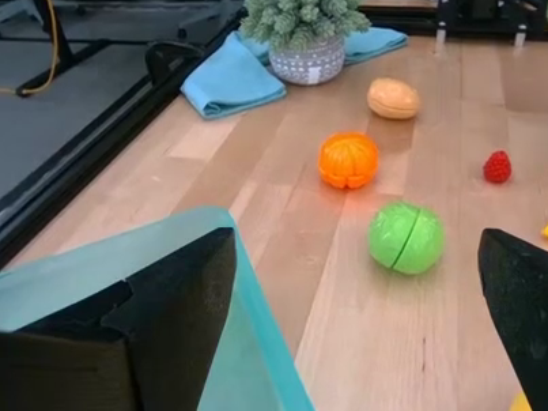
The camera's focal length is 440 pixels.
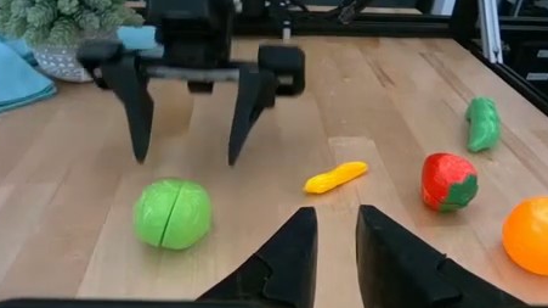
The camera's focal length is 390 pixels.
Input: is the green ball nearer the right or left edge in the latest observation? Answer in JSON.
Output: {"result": "left"}
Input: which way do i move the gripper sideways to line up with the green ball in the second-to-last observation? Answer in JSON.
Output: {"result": "right"}
